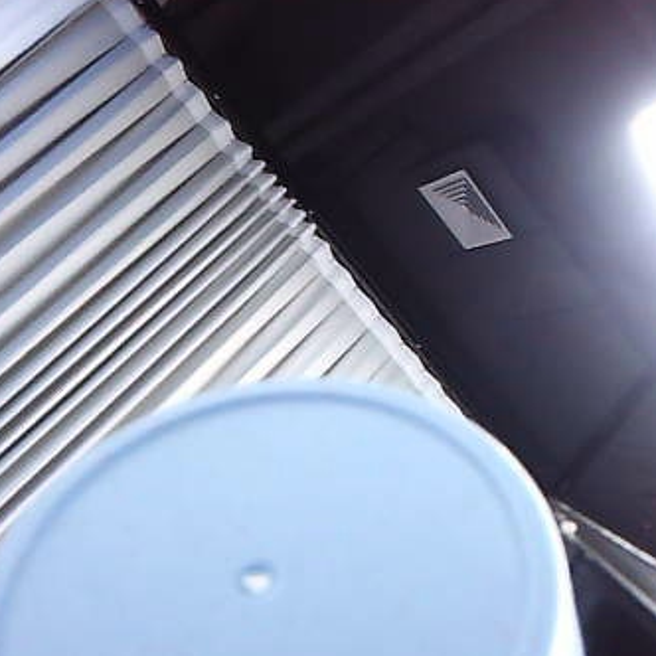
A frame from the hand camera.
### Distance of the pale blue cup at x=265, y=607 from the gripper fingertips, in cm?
4.8

